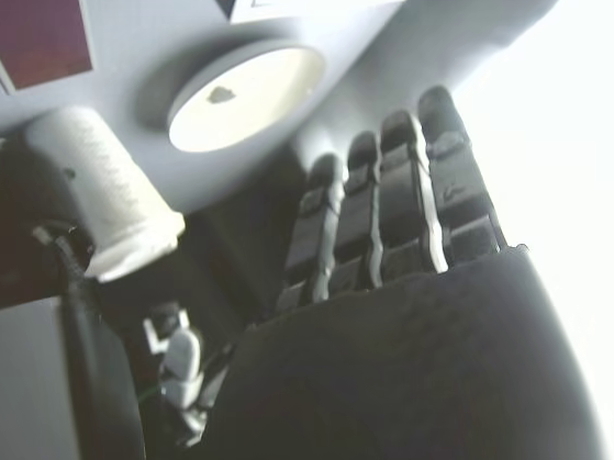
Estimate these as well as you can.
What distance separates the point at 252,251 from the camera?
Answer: approx. 1.011 m
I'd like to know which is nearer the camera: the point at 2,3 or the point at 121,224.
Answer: the point at 2,3
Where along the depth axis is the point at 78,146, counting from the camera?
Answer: approx. 0.293 m
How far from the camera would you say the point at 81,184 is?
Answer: approx. 0.284 m
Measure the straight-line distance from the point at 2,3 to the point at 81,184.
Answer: approx. 0.123 m
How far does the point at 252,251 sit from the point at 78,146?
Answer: approx. 0.729 m
